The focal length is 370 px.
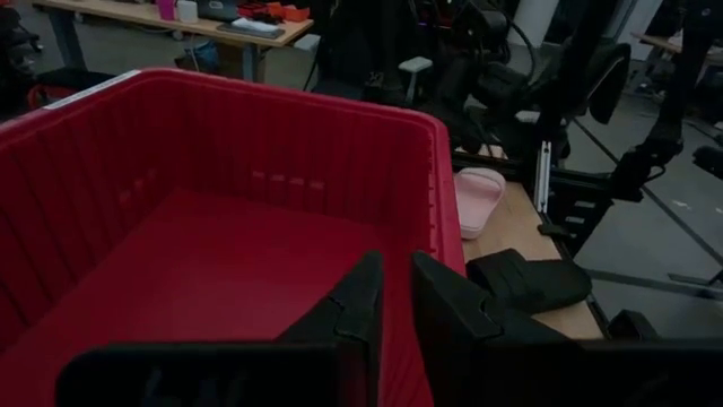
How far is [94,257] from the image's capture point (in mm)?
323

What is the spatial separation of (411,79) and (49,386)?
2.107 m

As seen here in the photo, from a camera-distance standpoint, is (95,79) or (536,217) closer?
(536,217)

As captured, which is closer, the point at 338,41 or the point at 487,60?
the point at 487,60

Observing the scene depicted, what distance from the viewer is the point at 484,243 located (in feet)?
2.111

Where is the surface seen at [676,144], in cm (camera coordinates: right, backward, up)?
(60.1, -69.6, 12.1)

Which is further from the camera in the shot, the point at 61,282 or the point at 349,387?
the point at 61,282

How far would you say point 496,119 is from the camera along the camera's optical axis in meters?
0.608

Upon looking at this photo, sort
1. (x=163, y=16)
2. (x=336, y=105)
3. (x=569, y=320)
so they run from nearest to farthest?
(x=336, y=105) → (x=569, y=320) → (x=163, y=16)

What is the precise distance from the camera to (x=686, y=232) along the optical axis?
2.464 meters

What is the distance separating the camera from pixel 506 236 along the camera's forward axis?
2.195 ft

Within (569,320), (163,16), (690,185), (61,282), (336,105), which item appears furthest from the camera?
(690,185)

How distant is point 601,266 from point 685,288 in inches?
17.24

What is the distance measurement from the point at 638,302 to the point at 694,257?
798 millimetres

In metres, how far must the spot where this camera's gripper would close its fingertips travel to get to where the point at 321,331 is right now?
0.051

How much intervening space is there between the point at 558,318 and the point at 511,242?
16.1 cm

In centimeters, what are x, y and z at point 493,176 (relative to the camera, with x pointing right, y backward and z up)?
(26.2, -74.2, 6.1)

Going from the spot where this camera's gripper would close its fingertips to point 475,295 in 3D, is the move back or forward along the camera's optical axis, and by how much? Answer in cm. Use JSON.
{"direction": "back", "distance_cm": 3.5}

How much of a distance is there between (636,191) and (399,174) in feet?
2.375

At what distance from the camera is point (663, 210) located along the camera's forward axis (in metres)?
2.664

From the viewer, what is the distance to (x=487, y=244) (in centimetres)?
64.2

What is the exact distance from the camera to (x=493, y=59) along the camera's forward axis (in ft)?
1.931

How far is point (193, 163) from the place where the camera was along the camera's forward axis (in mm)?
448

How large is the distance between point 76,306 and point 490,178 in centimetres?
67.8

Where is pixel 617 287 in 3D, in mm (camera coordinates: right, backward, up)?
(1320, -1887, -420)

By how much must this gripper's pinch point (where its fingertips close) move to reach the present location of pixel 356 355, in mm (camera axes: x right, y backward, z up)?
(-11, 59, -1)

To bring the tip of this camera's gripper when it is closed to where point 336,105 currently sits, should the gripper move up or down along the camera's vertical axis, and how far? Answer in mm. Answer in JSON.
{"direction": "up", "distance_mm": 128}
